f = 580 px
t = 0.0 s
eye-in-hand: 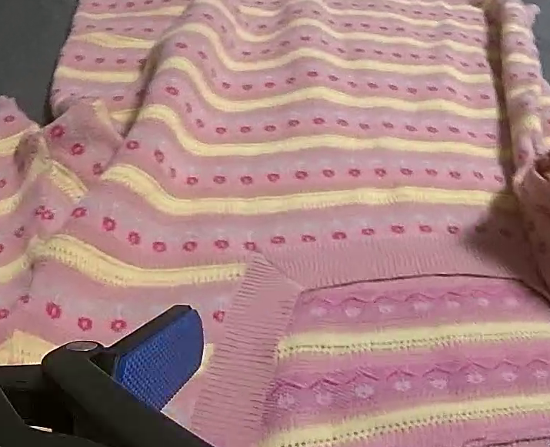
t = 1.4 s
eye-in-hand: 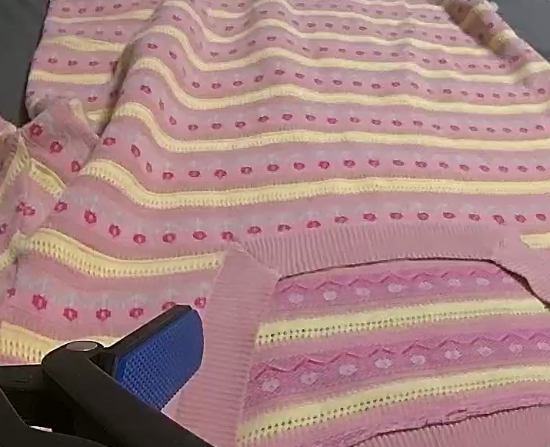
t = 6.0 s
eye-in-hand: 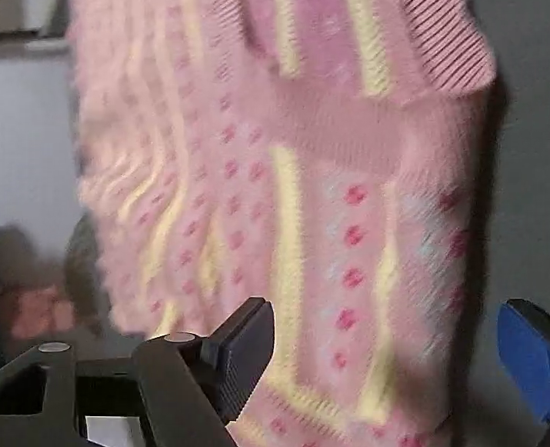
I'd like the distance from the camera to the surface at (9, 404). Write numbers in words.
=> Three inches
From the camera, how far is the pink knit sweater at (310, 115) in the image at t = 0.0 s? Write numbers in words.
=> Fourteen inches
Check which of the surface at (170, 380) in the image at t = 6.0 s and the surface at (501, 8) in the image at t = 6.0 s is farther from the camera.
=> The surface at (501, 8) in the image at t = 6.0 s
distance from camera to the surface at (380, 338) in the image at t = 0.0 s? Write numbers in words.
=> Ten inches
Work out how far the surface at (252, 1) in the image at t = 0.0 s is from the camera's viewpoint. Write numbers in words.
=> Nineteen inches
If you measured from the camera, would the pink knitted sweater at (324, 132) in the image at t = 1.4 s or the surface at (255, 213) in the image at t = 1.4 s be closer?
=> The surface at (255, 213) in the image at t = 1.4 s
